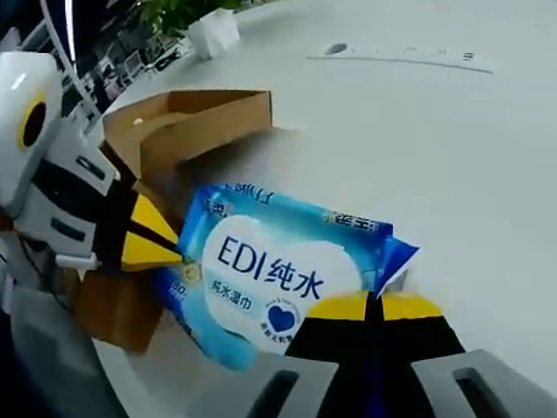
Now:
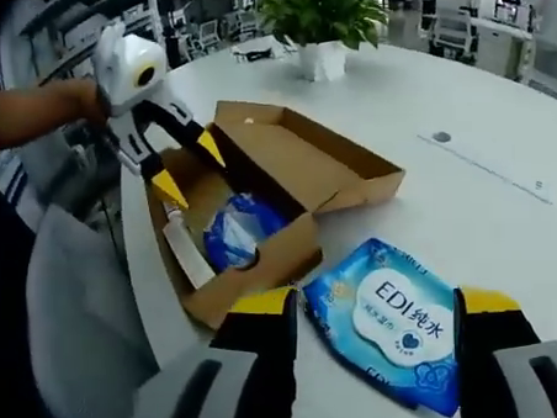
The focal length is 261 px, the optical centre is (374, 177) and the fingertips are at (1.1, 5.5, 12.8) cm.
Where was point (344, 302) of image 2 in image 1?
[197, 288]
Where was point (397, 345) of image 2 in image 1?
[266, 331]
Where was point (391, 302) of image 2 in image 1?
[238, 266]
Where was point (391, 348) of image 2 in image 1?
[260, 337]
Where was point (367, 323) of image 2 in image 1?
[223, 308]
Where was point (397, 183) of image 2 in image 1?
[264, 109]
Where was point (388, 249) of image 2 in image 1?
[221, 190]
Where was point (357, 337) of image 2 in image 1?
[223, 332]
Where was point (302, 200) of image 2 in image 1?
[134, 169]
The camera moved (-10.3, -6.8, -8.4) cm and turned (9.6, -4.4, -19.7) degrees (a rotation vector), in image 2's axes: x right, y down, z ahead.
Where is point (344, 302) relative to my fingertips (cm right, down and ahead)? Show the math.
Same point in image 1: (197, 288)
Lens distortion: too large to triangulate
Depth ~ 22.4 cm
Right of the camera ~ -2.8 cm
Down from the camera ~ 11.9 cm
Offset = (right, down, depth) - fingertips = (-2.8, 11.9, 22.4) - (1.1, 5.5, 12.8) = (-3.9, 6.4, 9.6) cm
Between the fingers? no
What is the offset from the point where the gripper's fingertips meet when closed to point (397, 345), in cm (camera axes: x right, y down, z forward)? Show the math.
Same point in image 1: (266, 331)
Lens distortion: too large to triangulate
Depth ~ 19.1 cm
Right of the camera ~ 2.0 cm
Down from the camera ~ 14.7 cm
Offset = (right, down, depth) - fingertips = (2.0, 14.7, 19.1) - (1.1, 5.5, 12.8) = (0.9, 9.2, 6.3) cm
Between the fingers? no
